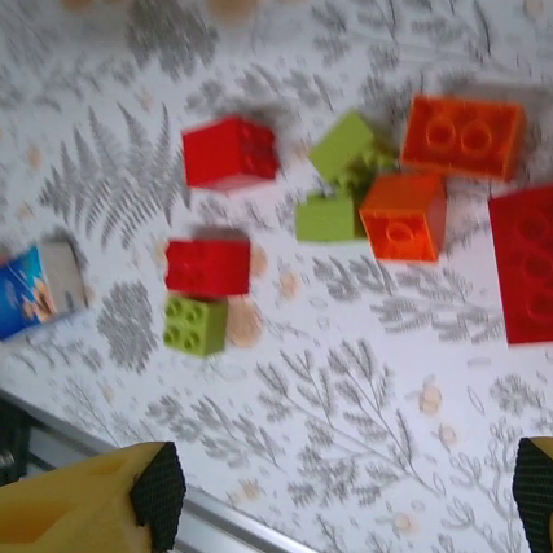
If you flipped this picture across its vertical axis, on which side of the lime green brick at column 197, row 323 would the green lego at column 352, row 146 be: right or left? Left.
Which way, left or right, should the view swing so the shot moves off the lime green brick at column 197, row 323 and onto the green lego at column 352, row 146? Right.
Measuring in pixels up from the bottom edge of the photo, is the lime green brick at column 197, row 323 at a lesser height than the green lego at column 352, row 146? Yes.
